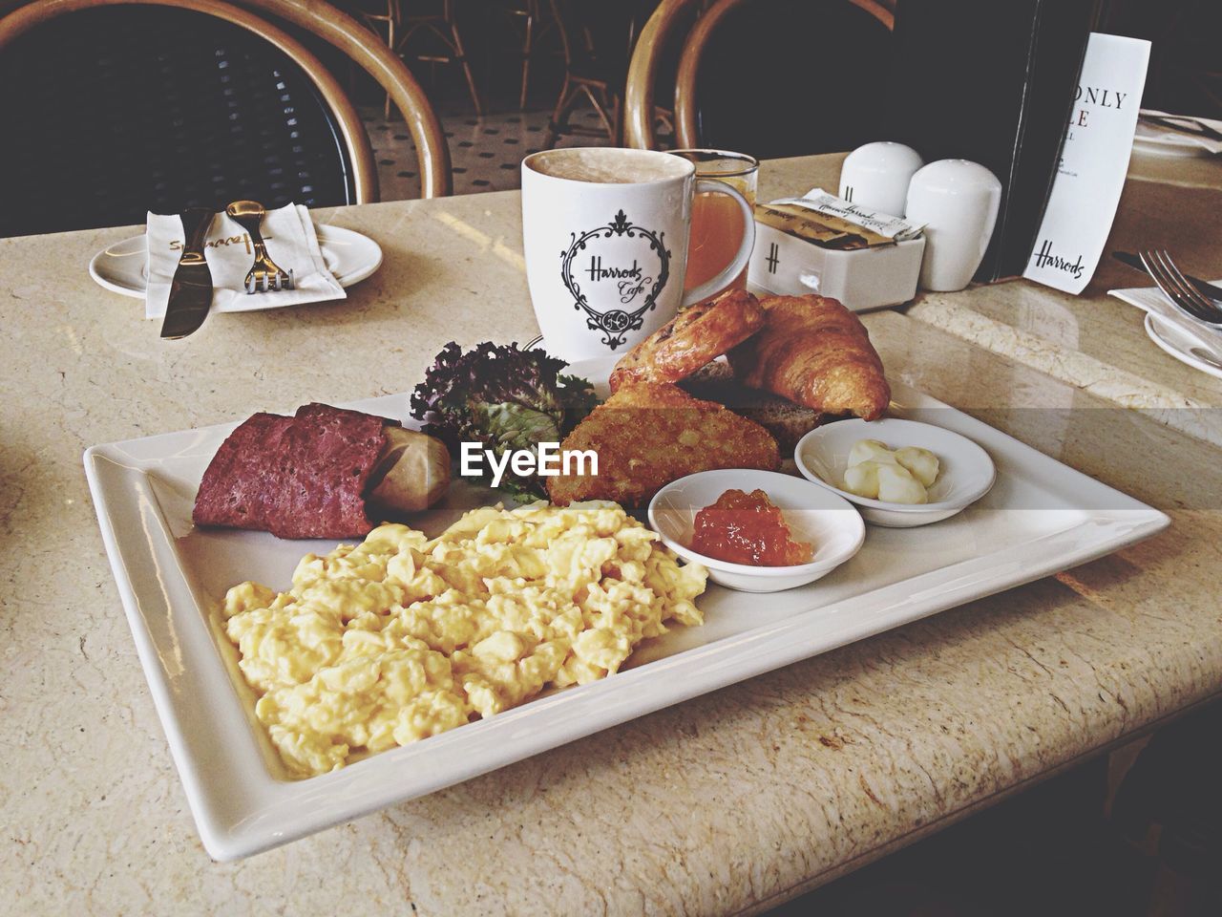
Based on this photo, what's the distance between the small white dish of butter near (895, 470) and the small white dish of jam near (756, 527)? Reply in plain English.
Looks like 2.8 in.
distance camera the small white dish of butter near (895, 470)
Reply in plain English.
Roughly 18.8 in from the viewpoint.
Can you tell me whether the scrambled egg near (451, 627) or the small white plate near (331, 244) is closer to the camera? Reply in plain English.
Looks like the scrambled egg.
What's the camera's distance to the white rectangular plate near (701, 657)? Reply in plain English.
I'd estimate 15.7 in.
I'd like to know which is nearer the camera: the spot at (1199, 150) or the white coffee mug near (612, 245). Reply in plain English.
The white coffee mug near (612, 245), I think.
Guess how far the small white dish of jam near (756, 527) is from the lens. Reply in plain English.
Its depth is about 17.3 in.
